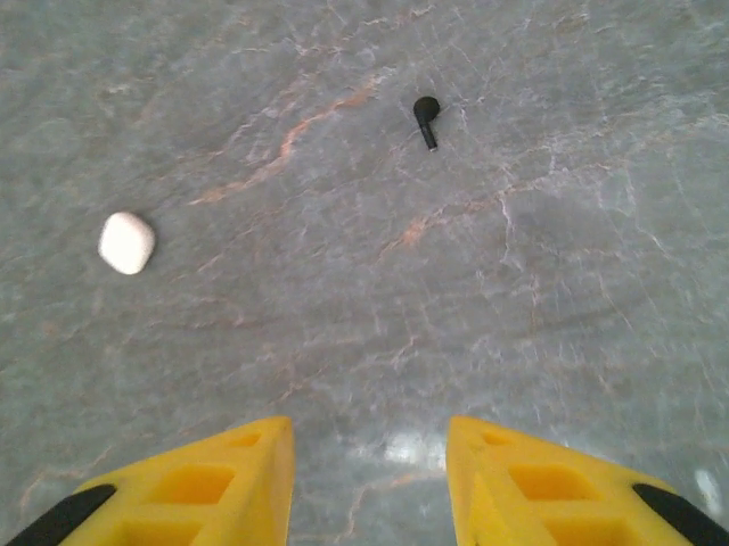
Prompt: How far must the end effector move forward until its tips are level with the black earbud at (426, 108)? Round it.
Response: Approx. 23 cm.

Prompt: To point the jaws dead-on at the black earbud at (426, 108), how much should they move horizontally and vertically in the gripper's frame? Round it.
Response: Right by 4 cm and up by 4 cm.

